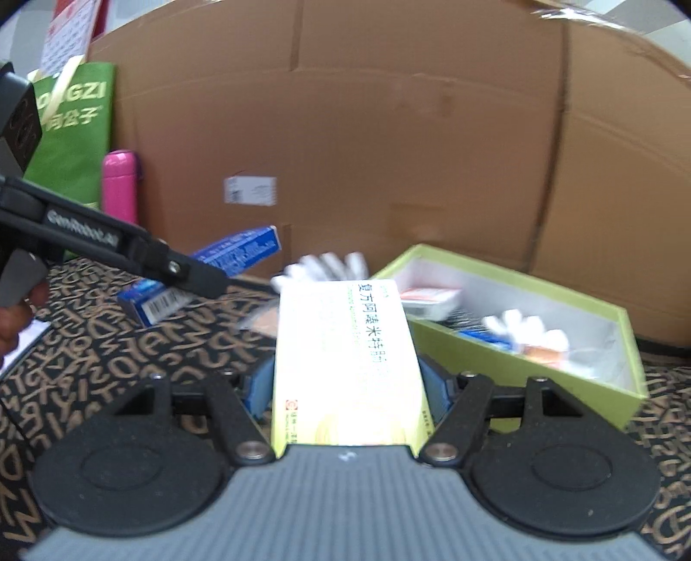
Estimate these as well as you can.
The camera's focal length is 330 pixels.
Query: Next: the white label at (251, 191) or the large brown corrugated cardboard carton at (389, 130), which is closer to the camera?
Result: The large brown corrugated cardboard carton is in front.
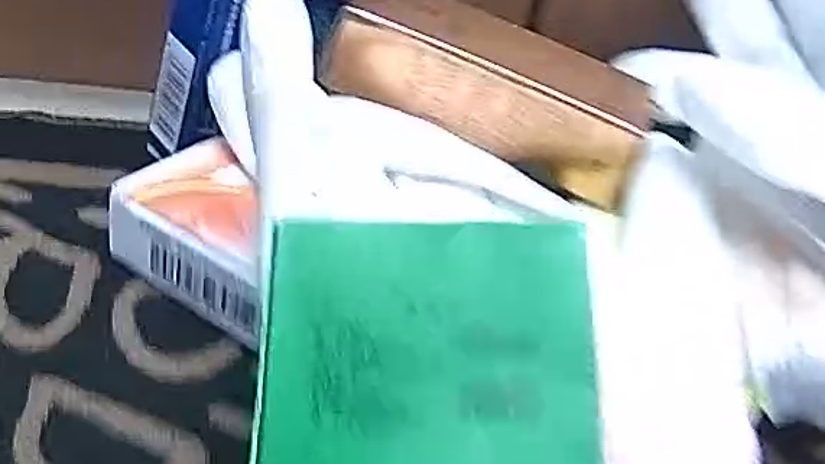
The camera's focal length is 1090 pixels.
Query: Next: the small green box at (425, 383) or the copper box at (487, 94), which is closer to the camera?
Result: The small green box is in front.
